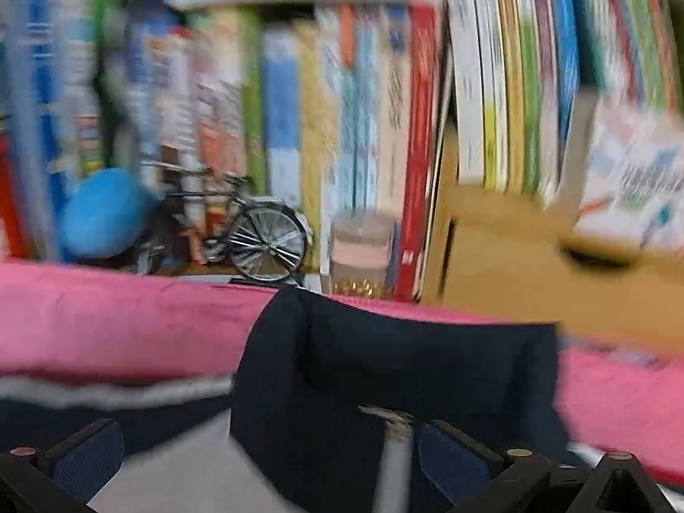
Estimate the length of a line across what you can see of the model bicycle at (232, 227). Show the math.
True span ≈ 13.5 cm
Edge pixels: (152, 221), (310, 233)
Span in the image = sqrt((310 - 152)^2 + (233 - 221)^2) = 158 px
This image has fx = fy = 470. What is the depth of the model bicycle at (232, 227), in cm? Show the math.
Distance = focal length * true span / span in the image = 470 * 13.5 / 158 = 40.2 cm
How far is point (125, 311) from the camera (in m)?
0.316
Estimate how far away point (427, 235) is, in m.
0.316
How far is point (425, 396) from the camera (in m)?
0.227
